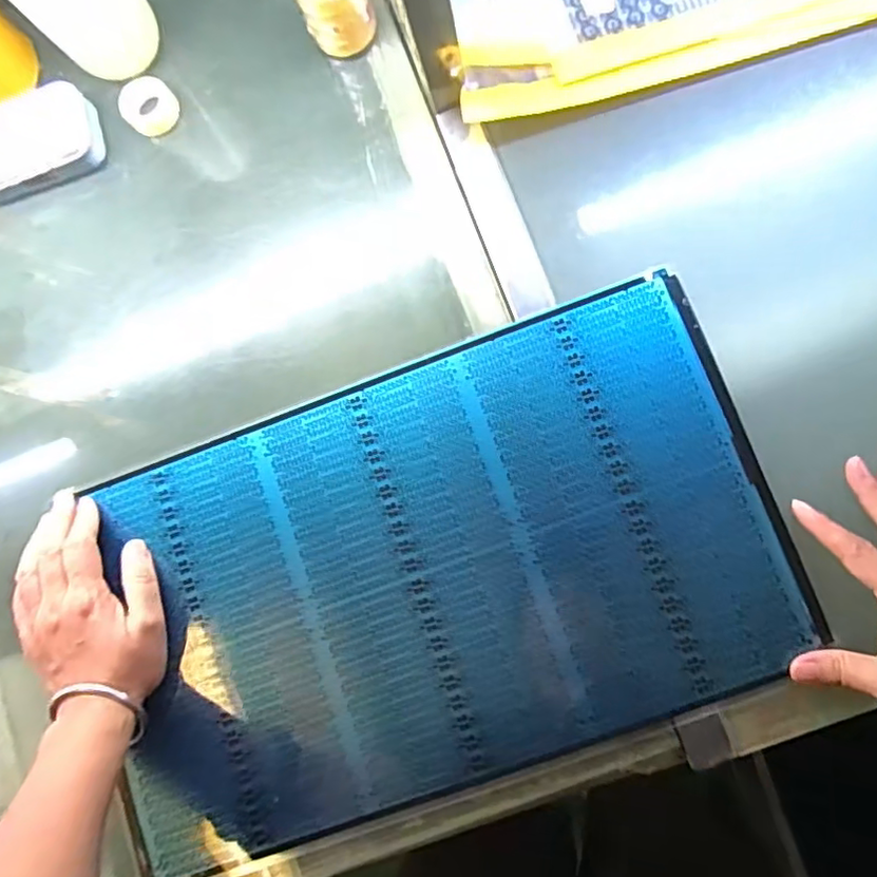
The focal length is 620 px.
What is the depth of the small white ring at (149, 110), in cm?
47.4
